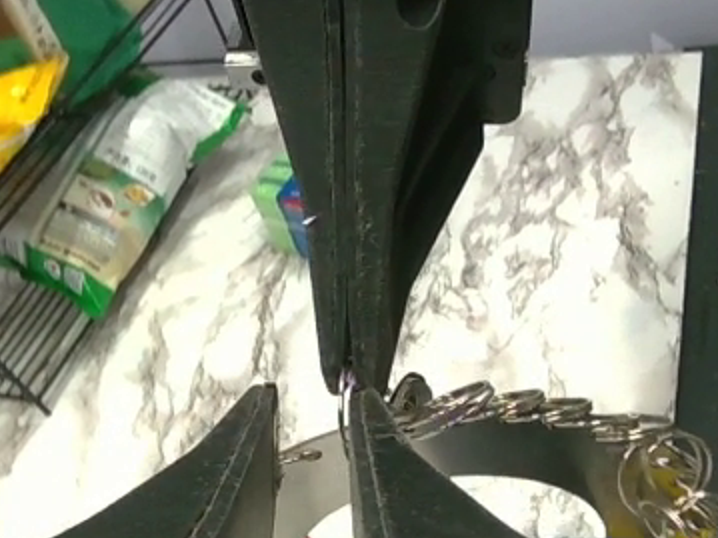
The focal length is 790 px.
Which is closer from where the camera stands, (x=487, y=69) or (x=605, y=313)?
(x=487, y=69)

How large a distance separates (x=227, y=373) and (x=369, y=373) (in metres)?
0.465

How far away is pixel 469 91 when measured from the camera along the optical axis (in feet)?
0.614

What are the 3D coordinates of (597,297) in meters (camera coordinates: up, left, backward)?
(-0.021, -0.173, -0.573)

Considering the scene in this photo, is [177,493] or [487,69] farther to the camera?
[487,69]

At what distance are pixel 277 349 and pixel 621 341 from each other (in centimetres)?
25.7

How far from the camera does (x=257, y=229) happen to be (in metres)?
0.724

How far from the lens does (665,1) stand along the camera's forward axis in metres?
0.771

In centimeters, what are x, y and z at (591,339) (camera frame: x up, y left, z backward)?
(-4.9, -16.2, -54.9)

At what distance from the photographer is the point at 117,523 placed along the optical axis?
81mm

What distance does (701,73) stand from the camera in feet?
2.369

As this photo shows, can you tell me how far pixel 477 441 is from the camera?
0.604 ft

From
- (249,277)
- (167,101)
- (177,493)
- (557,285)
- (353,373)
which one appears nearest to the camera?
(177,493)

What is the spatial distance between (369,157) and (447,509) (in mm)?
84

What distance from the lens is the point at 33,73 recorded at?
24.52 inches

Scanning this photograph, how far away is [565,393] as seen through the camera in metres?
0.525

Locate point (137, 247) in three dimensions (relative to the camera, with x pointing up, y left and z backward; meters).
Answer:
(0.019, 0.196, -0.690)

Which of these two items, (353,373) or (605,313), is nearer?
(353,373)

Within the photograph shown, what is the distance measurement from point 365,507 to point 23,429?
0.612 m

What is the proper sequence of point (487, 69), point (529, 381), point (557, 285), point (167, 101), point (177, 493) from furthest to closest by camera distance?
point (167, 101) → point (557, 285) → point (529, 381) → point (487, 69) → point (177, 493)

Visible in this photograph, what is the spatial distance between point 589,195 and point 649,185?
47 millimetres

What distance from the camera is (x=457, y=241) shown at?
25.56 inches

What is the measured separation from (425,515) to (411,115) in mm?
88
